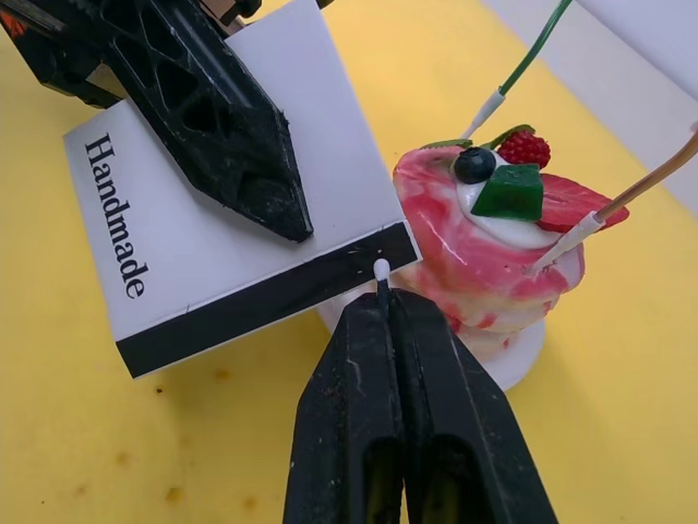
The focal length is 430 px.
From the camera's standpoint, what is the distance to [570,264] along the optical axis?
0.166m

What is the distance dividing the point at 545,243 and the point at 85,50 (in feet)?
0.526

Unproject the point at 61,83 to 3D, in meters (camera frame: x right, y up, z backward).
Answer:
(-0.083, 0.051, -0.120)

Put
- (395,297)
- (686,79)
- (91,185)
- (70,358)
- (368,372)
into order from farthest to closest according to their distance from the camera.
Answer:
(686,79) → (70,358) → (91,185) → (395,297) → (368,372)

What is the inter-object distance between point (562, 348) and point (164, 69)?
0.731 ft

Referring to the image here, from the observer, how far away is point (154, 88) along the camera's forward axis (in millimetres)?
104

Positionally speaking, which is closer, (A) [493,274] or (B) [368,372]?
(B) [368,372]

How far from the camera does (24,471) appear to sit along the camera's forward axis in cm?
13.1

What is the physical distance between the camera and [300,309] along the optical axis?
0.107 m

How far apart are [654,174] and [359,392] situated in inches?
4.19

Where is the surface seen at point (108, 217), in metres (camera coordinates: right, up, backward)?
(-0.066, 0.012, -0.116)

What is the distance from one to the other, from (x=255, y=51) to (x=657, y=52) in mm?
701

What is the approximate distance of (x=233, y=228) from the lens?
10.8cm

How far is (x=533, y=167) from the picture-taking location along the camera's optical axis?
161 millimetres

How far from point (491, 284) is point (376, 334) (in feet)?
0.316

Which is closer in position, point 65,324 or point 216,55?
point 216,55

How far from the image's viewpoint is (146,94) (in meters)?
0.105

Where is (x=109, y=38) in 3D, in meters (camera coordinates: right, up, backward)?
(-0.061, 0.056, -0.106)

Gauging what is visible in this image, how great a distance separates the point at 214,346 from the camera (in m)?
0.109

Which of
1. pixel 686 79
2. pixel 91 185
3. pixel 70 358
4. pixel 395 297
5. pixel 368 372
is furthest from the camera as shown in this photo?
pixel 686 79

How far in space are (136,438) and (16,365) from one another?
51 millimetres

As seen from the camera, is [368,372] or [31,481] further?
[31,481]

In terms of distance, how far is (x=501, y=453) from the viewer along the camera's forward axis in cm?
5.7
